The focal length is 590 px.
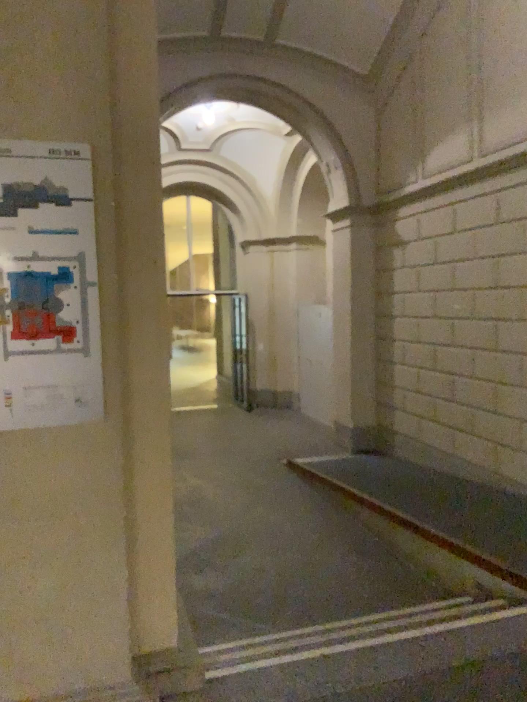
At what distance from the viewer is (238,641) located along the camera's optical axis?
2.80m

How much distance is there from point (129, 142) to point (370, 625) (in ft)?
8.42

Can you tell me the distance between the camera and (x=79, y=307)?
1.92 metres

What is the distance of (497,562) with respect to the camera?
3473 millimetres

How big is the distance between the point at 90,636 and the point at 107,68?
191cm

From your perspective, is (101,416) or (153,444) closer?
(101,416)

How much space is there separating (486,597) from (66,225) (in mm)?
3002

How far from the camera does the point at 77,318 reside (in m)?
1.92

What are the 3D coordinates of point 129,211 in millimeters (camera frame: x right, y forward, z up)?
(-478, 2090, 486)

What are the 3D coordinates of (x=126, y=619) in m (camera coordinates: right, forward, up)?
(-0.48, 2.06, -0.94)

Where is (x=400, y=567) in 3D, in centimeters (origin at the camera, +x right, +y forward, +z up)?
(98, 428, -158)

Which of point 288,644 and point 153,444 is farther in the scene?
point 288,644

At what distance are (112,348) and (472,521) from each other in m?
3.40

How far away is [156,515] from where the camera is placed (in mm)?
2184

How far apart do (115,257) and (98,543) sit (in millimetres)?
968

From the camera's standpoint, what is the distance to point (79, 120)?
1.88 m

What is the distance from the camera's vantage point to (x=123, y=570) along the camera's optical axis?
2.03 meters

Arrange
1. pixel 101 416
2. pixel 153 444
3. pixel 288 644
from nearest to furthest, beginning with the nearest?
1. pixel 101 416
2. pixel 153 444
3. pixel 288 644

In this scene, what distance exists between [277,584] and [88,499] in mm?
2520

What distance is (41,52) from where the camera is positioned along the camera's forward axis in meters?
1.84

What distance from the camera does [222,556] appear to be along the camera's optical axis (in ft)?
15.3

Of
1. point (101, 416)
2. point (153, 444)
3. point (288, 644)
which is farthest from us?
point (288, 644)
